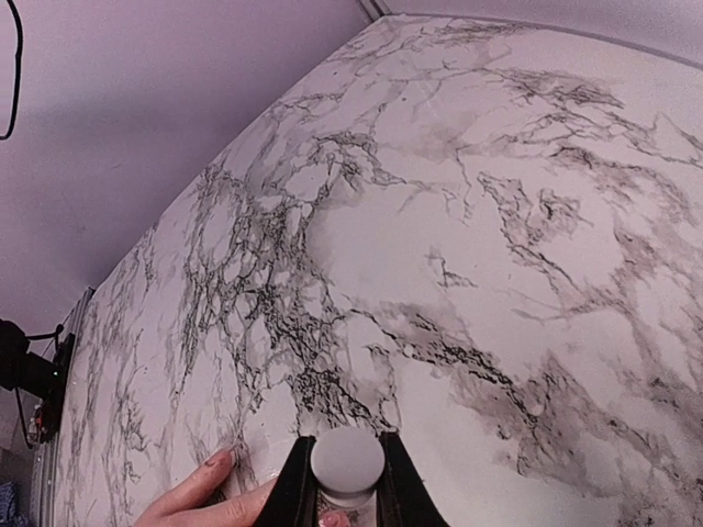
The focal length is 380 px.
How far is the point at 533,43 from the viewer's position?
24.5 cm

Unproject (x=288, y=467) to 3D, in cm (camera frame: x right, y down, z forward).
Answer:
(-1.1, 4.4, 7.2)

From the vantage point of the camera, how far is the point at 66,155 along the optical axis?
1.601 ft

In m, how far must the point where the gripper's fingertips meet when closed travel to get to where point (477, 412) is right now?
0.068

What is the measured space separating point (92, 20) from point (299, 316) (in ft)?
1.779

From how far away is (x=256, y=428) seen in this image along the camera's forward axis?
19.6 cm

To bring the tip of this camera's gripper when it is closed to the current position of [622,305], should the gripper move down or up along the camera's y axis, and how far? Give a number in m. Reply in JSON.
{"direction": "up", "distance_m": 0.034}

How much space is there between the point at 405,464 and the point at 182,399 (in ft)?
0.763

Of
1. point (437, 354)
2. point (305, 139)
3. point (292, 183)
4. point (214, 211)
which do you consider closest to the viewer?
point (437, 354)

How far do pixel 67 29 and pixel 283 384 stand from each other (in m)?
0.585

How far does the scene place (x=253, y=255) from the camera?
11.89 inches

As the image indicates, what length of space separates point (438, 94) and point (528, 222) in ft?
0.517

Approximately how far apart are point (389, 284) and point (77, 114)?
1.846ft

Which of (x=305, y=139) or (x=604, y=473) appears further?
(x=305, y=139)

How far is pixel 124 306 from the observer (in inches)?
17.00

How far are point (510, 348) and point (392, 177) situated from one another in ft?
0.483

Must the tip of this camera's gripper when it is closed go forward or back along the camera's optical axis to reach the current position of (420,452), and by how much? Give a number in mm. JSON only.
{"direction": "forward", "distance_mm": 46}

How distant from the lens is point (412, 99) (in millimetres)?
296

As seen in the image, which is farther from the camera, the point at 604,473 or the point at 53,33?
the point at 53,33

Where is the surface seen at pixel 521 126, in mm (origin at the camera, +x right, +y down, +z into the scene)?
(111, -83, 207)

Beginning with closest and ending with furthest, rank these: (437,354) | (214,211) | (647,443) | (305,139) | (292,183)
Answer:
1. (647,443)
2. (437,354)
3. (292,183)
4. (305,139)
5. (214,211)

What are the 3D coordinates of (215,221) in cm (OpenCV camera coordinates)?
(-13.5, -4.2, 38.9)

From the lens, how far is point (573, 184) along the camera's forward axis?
0.536ft

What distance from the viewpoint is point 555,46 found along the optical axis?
228 mm

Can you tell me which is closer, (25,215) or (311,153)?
(311,153)

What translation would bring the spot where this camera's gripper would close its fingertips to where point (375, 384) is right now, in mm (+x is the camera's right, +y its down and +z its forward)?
(14, 6, 78)

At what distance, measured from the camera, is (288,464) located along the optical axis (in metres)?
0.073
